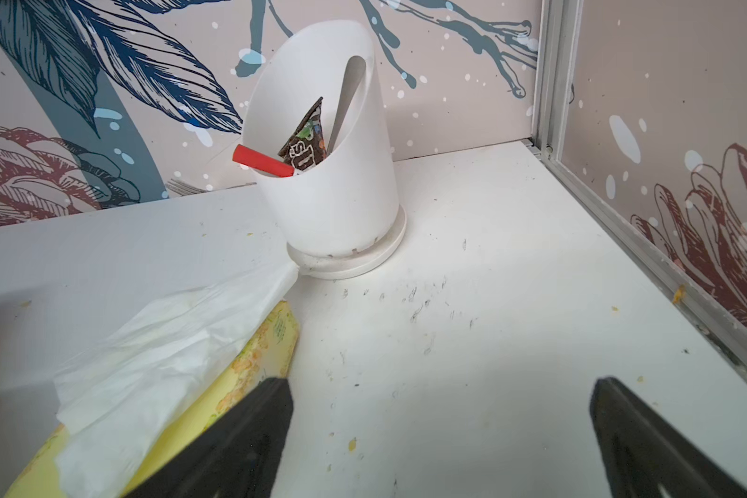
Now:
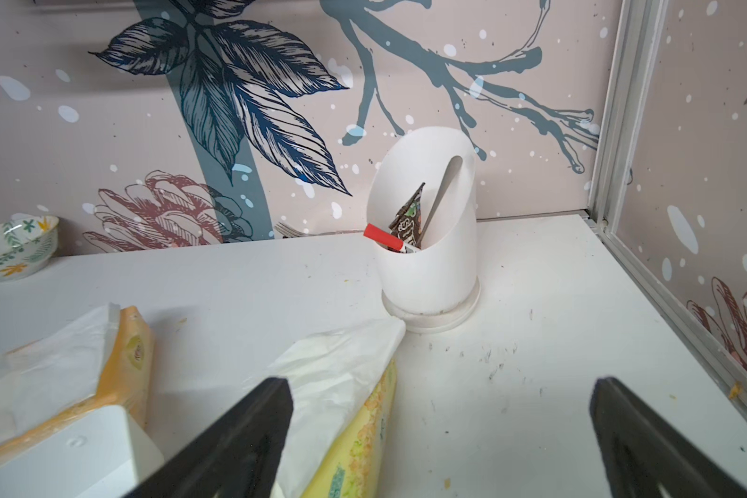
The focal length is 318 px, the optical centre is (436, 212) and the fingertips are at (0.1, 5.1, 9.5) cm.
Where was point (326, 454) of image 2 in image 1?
[158, 437]
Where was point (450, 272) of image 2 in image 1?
[358, 198]
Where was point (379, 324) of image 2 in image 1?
[263, 268]
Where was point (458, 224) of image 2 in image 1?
[355, 130]
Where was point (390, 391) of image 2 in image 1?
[282, 347]
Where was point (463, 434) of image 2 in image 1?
[376, 385]
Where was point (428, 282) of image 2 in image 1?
[331, 213]
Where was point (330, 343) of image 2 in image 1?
[195, 299]
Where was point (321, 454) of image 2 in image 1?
[148, 439]
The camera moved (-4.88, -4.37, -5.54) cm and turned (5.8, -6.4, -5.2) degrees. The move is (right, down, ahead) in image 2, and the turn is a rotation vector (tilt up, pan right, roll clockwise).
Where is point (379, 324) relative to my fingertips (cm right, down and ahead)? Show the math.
Match in image 1: (263, 268)
Lens distortion: small
Corrected for the turn = (263, 268) rotated by (-5.8, 6.4, 5.2) degrees = (298, 284)
Parallax in x = 298 - 379 = -81 px
Pixels from centre = 298 - 436 = -138 px
Depth = (focal length · move right - pixels from centre · move ahead) / parallax = (318 · (-4.88) - (-138) · (-5.54)) / (-81) = (-1551.84 - 764.52) / (-81) = -2316.36 / (-81) = 28.6 cm
Right of the camera ≈ -5.1 cm
Down from the camera ≈ 9.4 cm
Offset = (right, down, depth) - fingertips = (-5.1, 9.4, 28.6) - (0.1, 5.1, 9.5) = (-5.2, 4.3, 19.1) cm
Between the fingers? no
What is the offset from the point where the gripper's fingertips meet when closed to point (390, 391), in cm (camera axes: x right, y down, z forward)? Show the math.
Match in image 1: (282, 347)
Lens distortion: small
Corrected for the turn = (282, 347) rotated by (-5.8, 6.4, 5.2) degrees = (305, 366)
Parallax in x = 305 - 390 = -85 px
Pixels from centre = 305 - 436 = -131 px
Depth = (focal length · move right - pixels from centre · move ahead) / parallax = (318 · (-4.88) - (-131) · (-5.54)) / (-85) = (-1551.84 - 725.74) / (-85) = -2277.58 / (-85) = 26.8 cm
Right of the camera ≈ -3.9 cm
Down from the camera ≈ 14.1 cm
Offset = (right, down, depth) - fingertips = (-3.9, 14.1, 26.8) - (0.1, 5.1, 9.5) = (-4.0, 9.0, 17.3) cm
Between the fingers? no
